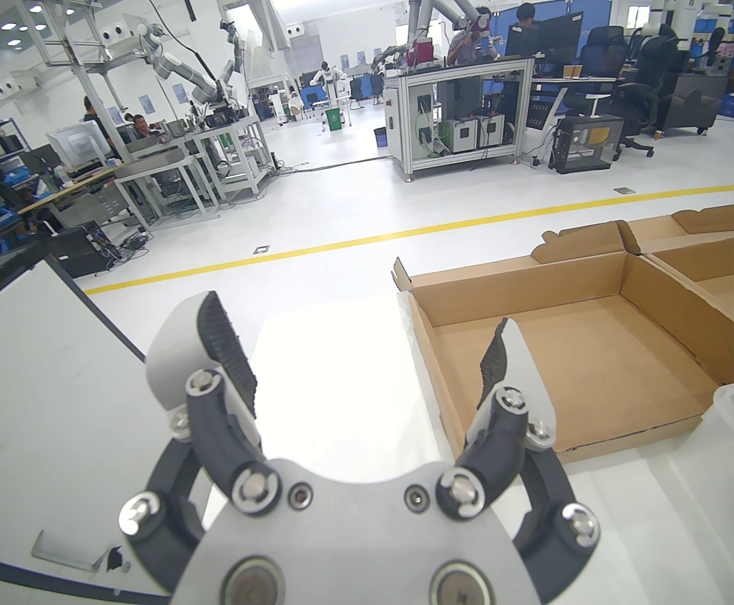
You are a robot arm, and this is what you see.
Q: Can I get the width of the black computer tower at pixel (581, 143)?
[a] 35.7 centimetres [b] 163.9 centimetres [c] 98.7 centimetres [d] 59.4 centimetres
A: [d]
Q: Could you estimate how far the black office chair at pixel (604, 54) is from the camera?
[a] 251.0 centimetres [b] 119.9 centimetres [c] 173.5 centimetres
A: [a]
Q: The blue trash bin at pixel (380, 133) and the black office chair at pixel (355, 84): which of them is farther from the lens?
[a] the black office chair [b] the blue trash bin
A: [a]
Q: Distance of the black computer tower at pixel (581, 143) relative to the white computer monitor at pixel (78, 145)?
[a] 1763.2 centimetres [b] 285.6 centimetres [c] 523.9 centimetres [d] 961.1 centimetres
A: [c]
